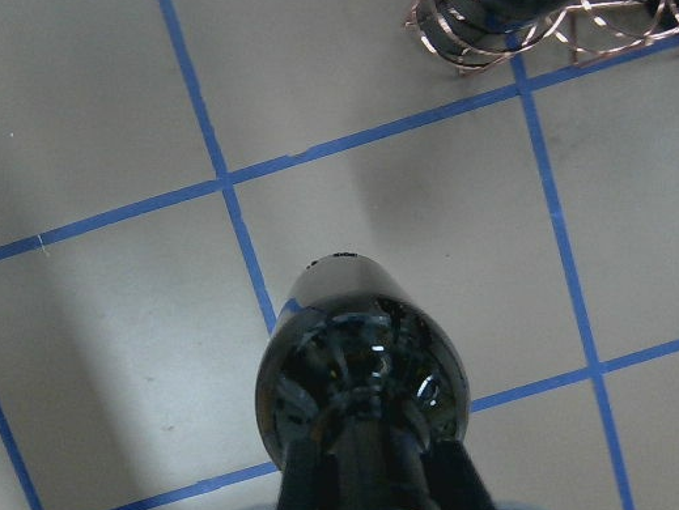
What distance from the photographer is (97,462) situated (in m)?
0.51

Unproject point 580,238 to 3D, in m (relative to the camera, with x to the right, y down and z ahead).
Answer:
(0.193, -0.013, 0.487)

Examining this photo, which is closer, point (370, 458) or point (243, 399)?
point (370, 458)

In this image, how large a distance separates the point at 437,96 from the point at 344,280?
0.25 meters

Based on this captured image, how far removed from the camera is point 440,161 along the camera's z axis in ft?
1.56

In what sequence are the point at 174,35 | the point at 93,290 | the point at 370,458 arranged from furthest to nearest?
the point at 93,290, the point at 174,35, the point at 370,458

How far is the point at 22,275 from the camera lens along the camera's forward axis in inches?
18.99

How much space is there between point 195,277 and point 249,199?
7.7 cm

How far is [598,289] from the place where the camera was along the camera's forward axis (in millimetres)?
494

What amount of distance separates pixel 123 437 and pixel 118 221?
182 mm

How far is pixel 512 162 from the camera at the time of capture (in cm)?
47.6

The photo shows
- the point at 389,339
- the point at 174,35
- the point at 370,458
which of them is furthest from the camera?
the point at 174,35

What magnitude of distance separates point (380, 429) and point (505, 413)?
37.5cm

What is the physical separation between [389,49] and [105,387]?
355 mm

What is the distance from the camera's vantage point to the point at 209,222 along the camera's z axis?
47.9cm

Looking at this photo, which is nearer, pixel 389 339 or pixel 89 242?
pixel 389 339

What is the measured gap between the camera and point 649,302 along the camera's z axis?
1.629 feet

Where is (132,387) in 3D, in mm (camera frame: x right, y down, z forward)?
(-171, 110, 499)

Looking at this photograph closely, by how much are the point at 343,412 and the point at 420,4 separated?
12.11 inches

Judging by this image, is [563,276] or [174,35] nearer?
[174,35]

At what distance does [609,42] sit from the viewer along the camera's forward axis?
46.4 centimetres

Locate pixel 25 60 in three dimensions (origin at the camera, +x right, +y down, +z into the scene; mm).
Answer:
(-239, -148, 457)

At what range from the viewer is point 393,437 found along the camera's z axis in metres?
0.16
